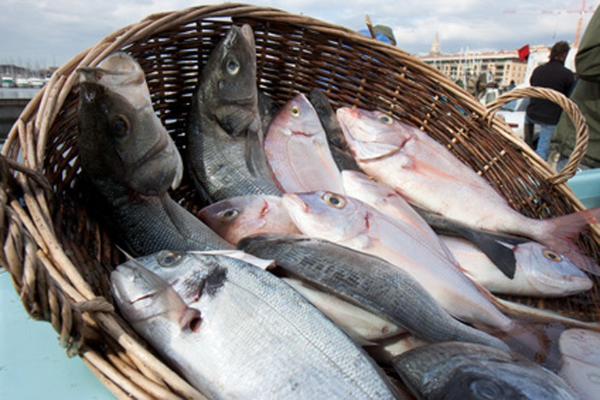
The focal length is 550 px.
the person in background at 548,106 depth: 4.35 meters
